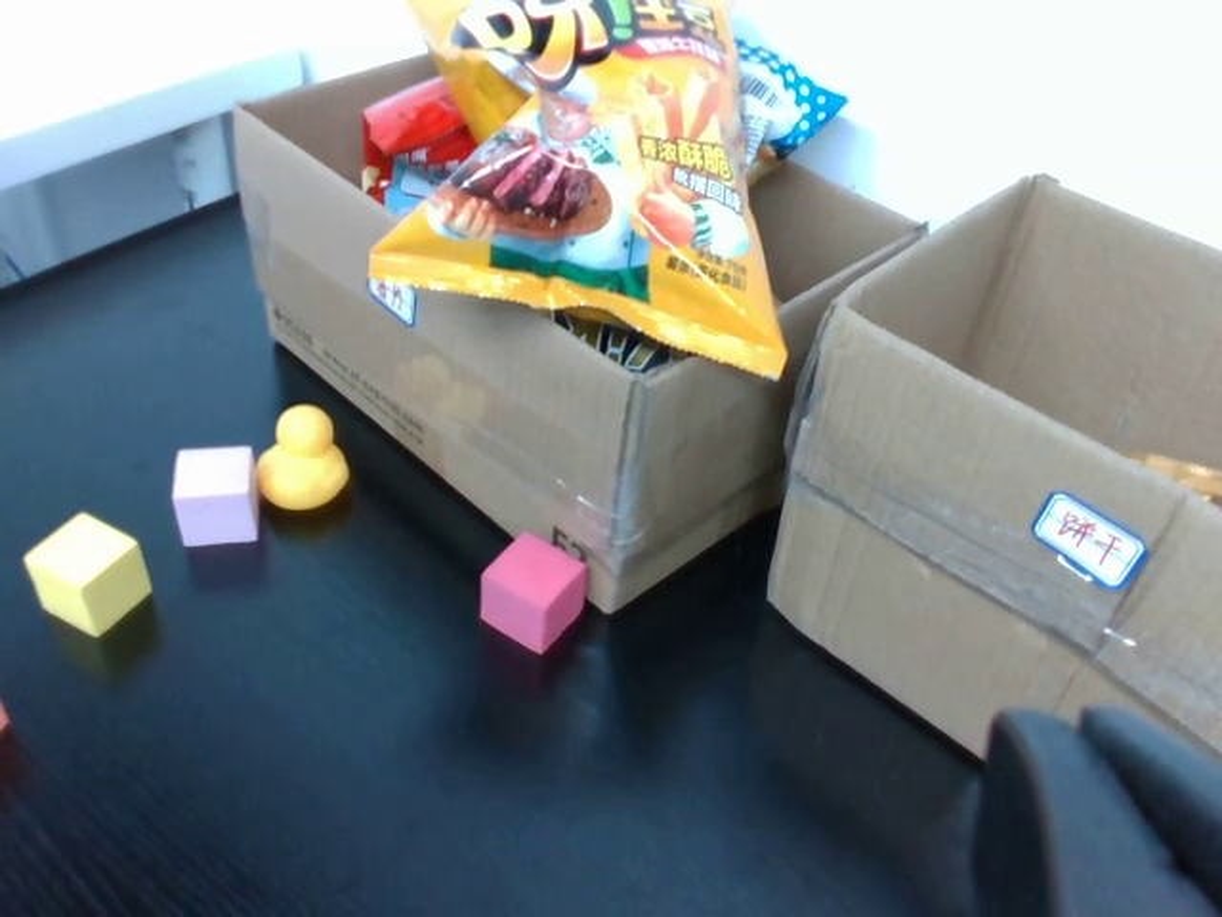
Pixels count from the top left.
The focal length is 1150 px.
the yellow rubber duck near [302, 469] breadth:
44 millimetres.
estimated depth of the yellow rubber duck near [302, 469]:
607 millimetres.
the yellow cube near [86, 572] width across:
54 millimetres.
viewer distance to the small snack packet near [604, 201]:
459 millimetres.
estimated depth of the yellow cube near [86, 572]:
528 millimetres.
